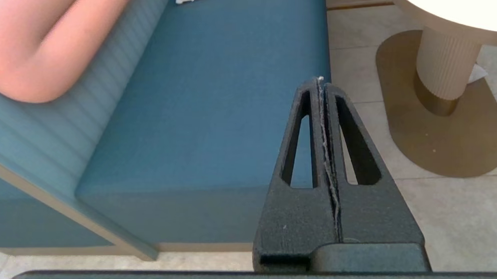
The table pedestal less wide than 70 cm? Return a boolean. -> true
